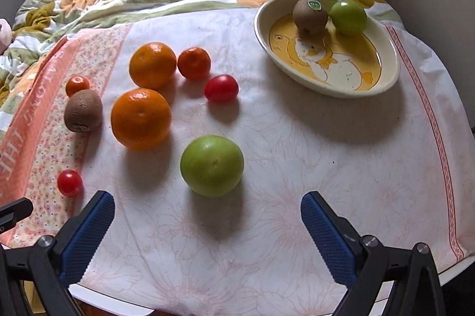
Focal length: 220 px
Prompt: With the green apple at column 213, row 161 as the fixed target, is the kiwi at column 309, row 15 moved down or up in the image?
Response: down

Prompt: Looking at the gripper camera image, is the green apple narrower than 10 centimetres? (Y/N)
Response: Y.

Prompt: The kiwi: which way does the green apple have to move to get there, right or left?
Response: right

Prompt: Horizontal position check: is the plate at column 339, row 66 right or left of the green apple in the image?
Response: right

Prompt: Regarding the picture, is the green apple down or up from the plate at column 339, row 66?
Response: down

